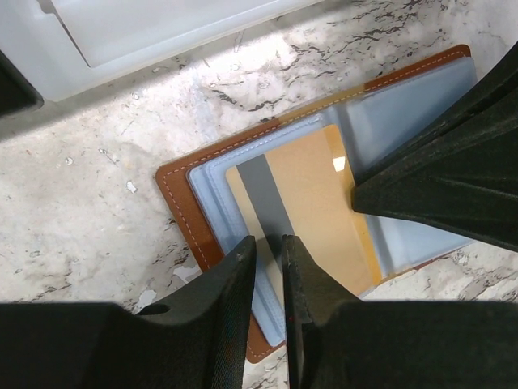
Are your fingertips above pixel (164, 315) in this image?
yes

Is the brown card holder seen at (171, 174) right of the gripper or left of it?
left

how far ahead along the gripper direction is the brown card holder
0.7 in

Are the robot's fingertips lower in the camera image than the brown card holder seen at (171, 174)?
yes

